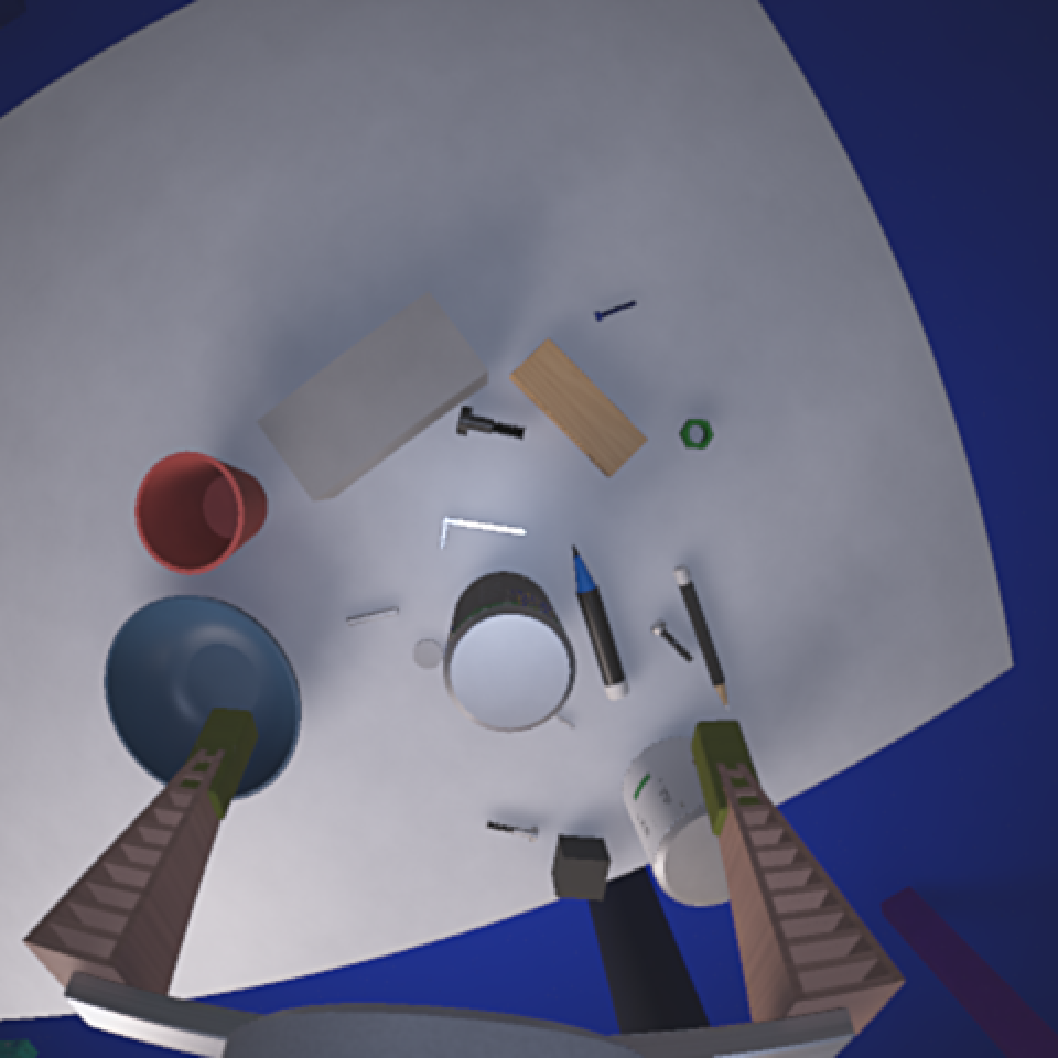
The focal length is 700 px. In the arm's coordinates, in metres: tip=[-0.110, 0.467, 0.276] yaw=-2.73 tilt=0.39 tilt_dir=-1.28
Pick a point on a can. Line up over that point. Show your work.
Can: pixel (508, 655)
Where the gripper would land: (479, 562)
Gap right in the image ≈ 0.014 m
Gap up in the image ≈ -0.030 m
Image right, in the arm's axes = (cos(yaw), sin(yaw)) = (cos(-2.73), sin(-2.73)) = (-0.916, -0.400)
Image up, in the arm's axes = (-sin(yaw), cos(yaw)) = (0.400, -0.916)
Move = gap right × image right + gap up × image up = 0.014 × (-0.916, -0.400) + (-0.030) × (0.400, -0.916) = (-0.025, 0.022) m
Target = tip + move = (-0.110, 0.467) + (-0.025, 0.022) = (-0.135, 0.489) m
Distance to move = √((-0.025)² + 0.022²) = 0.033 m
Lined up to begin with (within 0.02 m)? 0.033 ≥ 0.02, so no
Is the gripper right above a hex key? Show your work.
Hex key: pixel (479, 525)
Where the gripper would land: (479, 562)
Gap right in the image ≈ 0.000 m
Gap up in the image ≈ 0.024 m
Image right, in the arm's axes = (cos(yaw), sin(yaw)) = (cos(-2.73), sin(-2.73)) = (-0.916, -0.400)
Image up, in the arm's axes = (-sin(yaw), cos(yaw)) = (0.400, -0.916)
Move = gap right × image right + gap up × image up = 0.000 × (-0.916, -0.400) + 0.024 × (0.400, -0.916) = (0.010, -0.022) m
Target = tip + move = (-0.110, 0.467) + (0.010, -0.022) = (-0.100, 0.445) m
Distance to move = √(0.010² + (-0.022)²) = 0.024 m
Lined up (within 0.02 m)? 0.024 ≥ 0.02, so no
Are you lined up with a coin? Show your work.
Coin: pixel (428, 653)
Where the gripper would land: (479, 562)
Gap right in the image ≈ -0.034 m
Gap up in the image ≈ -0.062 m
Image right, in the arm's axes = (cos(yaw), sin(yaw)) = (cos(-2.73), sin(-2.73)) = (-0.916, -0.400)
Image up, in the arm's axes = (-sin(yaw), cos(yaw)) = (0.400, -0.916)
Move = gap right × image right + gap up × image up = -0.034 × (-0.916, -0.400) + (-0.062) × (0.400, -0.916) = (0.006, 0.070) m
Target = tip + move = (-0.110, 0.467) + (0.006, 0.070) = (-0.104, 0.537) m
Distance to move = √(0.006² + 0.070²) = 0.070 m
Lined up (within 0.02 m)? 0.070 ≥ 0.02, so no
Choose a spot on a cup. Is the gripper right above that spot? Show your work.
Cup: pixel (197, 512)
Where the gripper would land: (479, 562)
Gap right in the image ≈ -0.188 m
Gap up in the image ≈ 0.033 m
Image right, in the arm's axes = (cos(yaw), sin(yaw)) = (cos(-2.73), sin(-2.73)) = (-0.916, -0.400)
Image up, in the arm's axes = (-sin(yaw), cos(yaw)) = (0.400, -0.916)
Move = gap right × image right + gap up × image up = -0.188 × (-0.916, -0.400) + 0.033 × (0.400, -0.916) = (0.185, 0.045) m
Target = tip + move = (-0.110, 0.467) + (0.185, 0.045) = (0.075, 0.512) m
Distance to move = √(0.185² + 0.045²) = 0.190 m
Lined up (within 0.02 m)? 0.190 ≥ 0.02, so no
